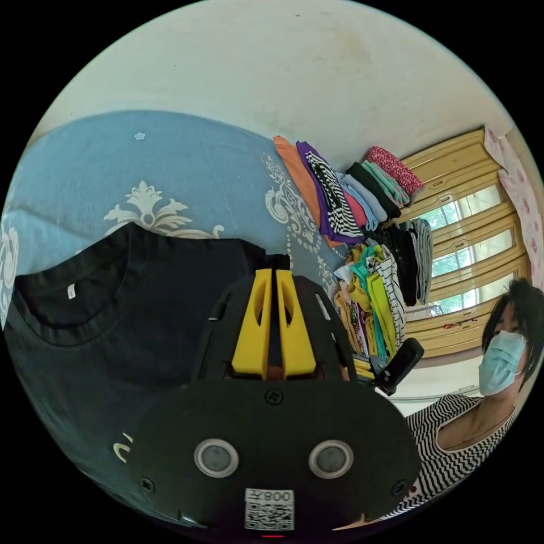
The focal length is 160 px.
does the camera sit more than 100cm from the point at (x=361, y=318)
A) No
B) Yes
A
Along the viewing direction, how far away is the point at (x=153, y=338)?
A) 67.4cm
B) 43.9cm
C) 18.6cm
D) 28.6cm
C
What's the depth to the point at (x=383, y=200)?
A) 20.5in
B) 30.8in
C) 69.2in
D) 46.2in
B
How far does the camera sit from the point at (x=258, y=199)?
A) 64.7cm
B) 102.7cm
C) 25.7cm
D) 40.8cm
D
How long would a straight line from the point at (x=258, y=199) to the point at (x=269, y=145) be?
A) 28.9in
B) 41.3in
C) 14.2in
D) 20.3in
C
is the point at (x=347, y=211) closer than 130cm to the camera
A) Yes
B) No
A
